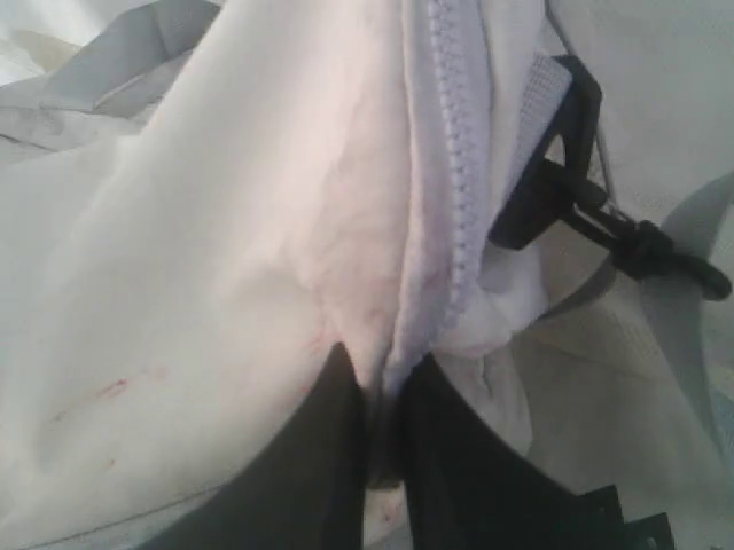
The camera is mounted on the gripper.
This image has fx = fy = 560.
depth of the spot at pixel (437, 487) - 0.07 metres
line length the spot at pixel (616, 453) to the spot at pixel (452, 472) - 0.19 metres
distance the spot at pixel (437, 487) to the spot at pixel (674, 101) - 0.26 metres
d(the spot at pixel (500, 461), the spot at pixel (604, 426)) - 0.18 metres
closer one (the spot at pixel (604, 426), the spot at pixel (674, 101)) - the spot at pixel (604, 426)
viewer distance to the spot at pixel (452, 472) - 0.07 metres
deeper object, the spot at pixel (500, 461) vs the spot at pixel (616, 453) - the spot at pixel (616, 453)
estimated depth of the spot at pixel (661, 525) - 0.21 metres
